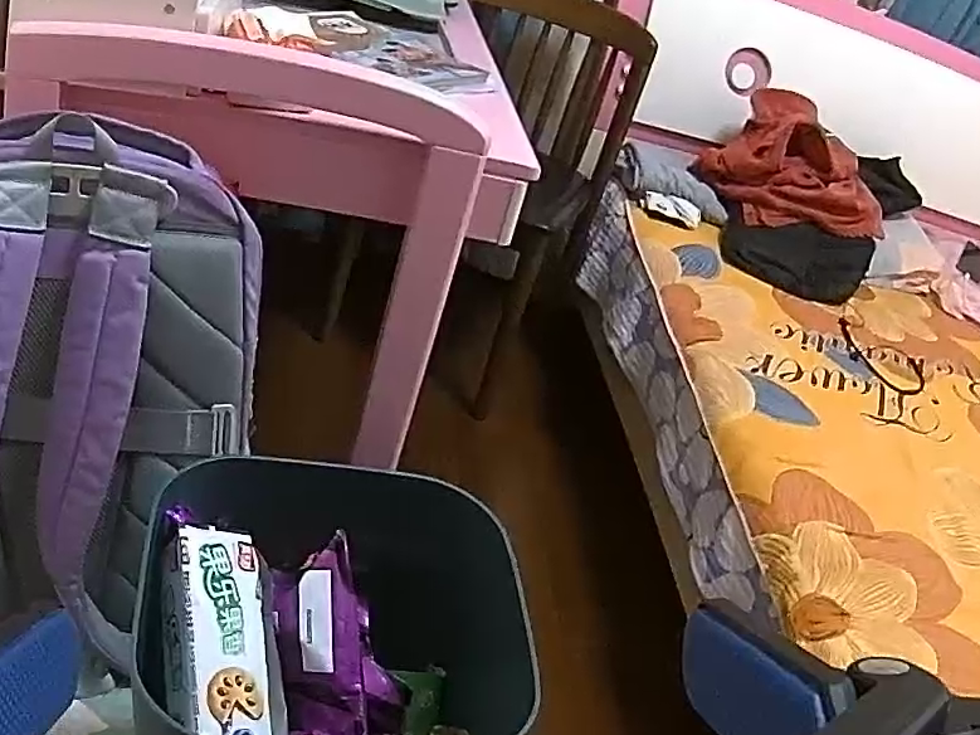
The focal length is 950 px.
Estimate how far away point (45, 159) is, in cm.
62.8
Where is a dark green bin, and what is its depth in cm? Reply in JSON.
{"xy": [476, 590], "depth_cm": 59.5}
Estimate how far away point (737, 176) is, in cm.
178.3
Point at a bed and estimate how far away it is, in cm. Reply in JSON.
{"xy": [960, 452], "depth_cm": 132.7}
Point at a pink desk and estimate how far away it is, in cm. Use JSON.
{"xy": [268, 100], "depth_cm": 89.3}
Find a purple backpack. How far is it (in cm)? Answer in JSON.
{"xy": [54, 351], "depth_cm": 66.8}
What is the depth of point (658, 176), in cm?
180.2
